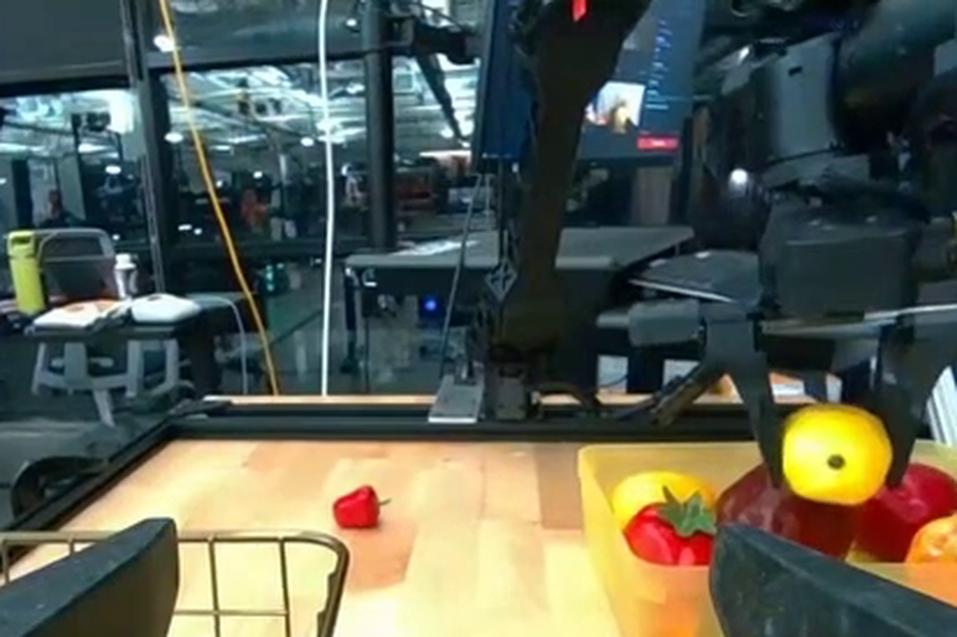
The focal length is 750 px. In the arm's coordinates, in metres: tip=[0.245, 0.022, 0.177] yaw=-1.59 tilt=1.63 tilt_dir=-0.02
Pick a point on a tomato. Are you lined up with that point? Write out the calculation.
Tomato: at (925, 496)
Spot straight below the gripper: below the picture
Gap right in the picture ≈ 0.273 m
Gap up in the picture ≈ 0.270 m
Picture right, in the arm's axes = (cos(yaw), sin(yaw)) = (cos(-1.59), sin(-1.59)) = (-0.019, -1.000)
Picture up, in the arm's axes = (-sin(yaw), cos(yaw)) = (1.000, -0.019)
Move = gap right * picture right + gap up * picture up = 0.273 * (-0.019, -1.000) + 0.270 * (1.000, -0.019) = (0.265, -0.278) m
Target = tip + move = (0.245, 0.022) + (0.265, -0.278) = (0.510, -0.256) m
Length of the move = sqrt(0.265^2 + (-0.278)^2) = 0.384 m
Lined up (within 0.02 m)? 0.384 >= 0.02, so no
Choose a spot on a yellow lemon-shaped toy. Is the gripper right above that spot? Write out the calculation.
Yellow lemon-shaped toy: at (837, 445)
Spot straight below the gripper: below the picture
Gap right in the picture ≈ 0.201 m
Gap up in the picture ≈ 0.235 m
Picture right, in the arm's axes = (cos(yaw), sin(yaw)) = (cos(-1.59), sin(-1.59)) = (-0.019, -1.000)
Picture up, in the arm's axes = (-sin(yaw), cos(yaw)) = (1.000, -0.019)
Move = gap right * picture right + gap up * picture up = 0.201 * (-0.019, -1.000) + 0.235 * (1.000, -0.019) = (0.231, -0.205) m
Target = tip + move = (0.245, 0.022) + (0.231, -0.205) = (0.476, -0.183) m
Length of the move = sqrt(0.231^2 + (-0.205)^2) = 0.309 m
Lined up (within 0.02 m)? 0.309 >= 0.02, so no
